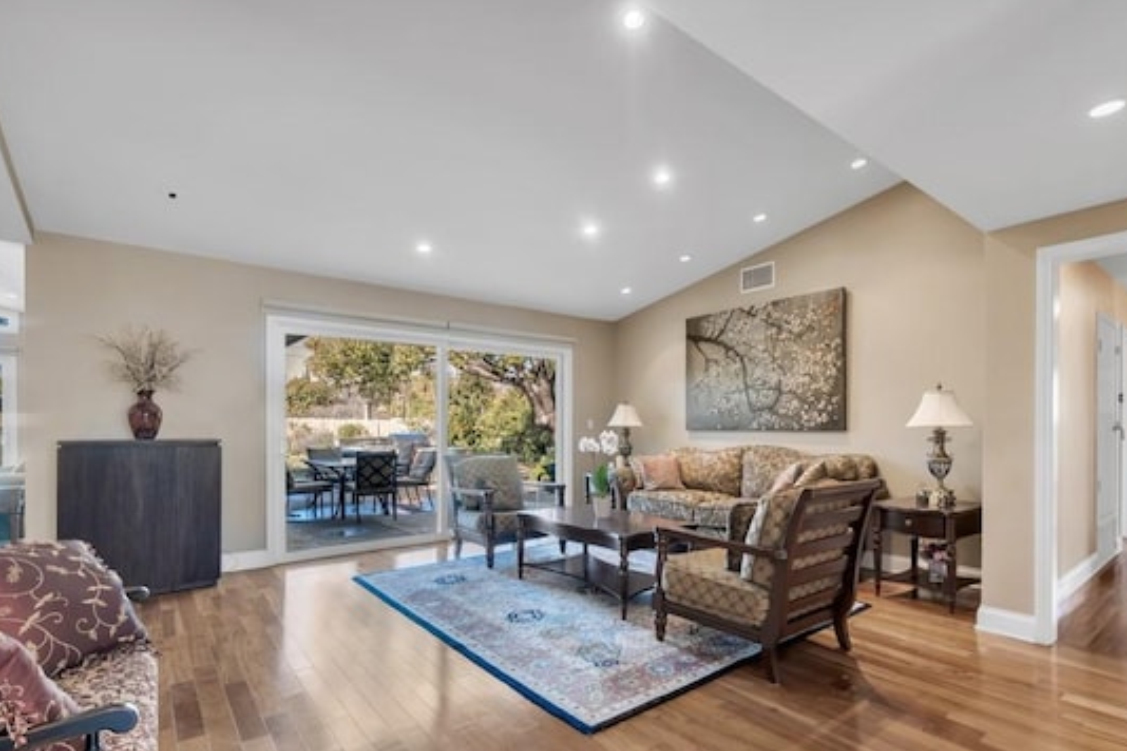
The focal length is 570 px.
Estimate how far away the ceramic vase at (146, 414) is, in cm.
436.3
